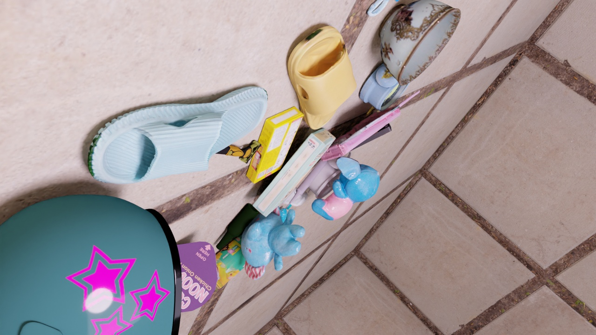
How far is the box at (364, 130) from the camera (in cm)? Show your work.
Opposite edges: (322, 160), (419, 90)
True size across the view ~ 28.4 cm
Apparent size = sqrt((419 - 322)**2 + (160 - 90)**2) = 120 px
Focal length ~ 430 px
Distance from the camera = focal length * true size / apparent size = 430 * 28.4 / 120 = 101.8 cm
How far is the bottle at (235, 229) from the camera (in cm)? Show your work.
Opposite edges: (253, 206), (218, 249)
True size across the view ~ 12.2 cm
Apparent size = sqrt((253 - 218)**2 + (249 - 206)**2) = 55 px
Distance from the camera = focal length * true size / apparent size = 430 * 12.2 / 55 = 95.4 cm
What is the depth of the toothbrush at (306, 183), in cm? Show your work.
Opposite edges: (327, 161), (287, 208)
True size across the view ~ 14.9 cm
Apparent size = sqrt((327 - 287)**2 + (208 - 161)**2) = 62 px
Distance from the camera = focal length * true size / apparent size = 430 * 14.9 / 62 = 103.3 cm
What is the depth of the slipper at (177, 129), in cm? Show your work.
Opposite edges: (88, 152), (264, 115)
True size across the view ~ 22.7 cm
Apparent size = sqrt((264 - 88)**2 + (152 - 115)**2) = 180 px
Distance from the camera = focal length * true size / apparent size = 430 * 22.7 / 180 = 54.2 cm
